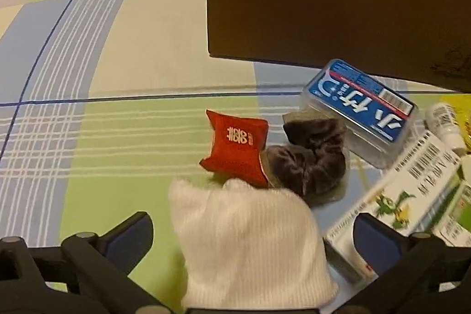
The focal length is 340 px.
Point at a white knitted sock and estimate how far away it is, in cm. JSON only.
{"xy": [249, 245], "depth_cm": 15.8}
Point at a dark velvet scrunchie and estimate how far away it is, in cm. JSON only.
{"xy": [309, 158], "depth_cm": 21.3}
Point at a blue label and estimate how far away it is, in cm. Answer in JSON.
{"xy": [359, 112], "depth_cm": 23.8}
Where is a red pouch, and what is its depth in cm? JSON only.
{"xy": [236, 147], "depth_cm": 22.0}
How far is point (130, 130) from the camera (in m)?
0.252
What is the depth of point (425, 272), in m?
0.073
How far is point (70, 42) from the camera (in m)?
0.306
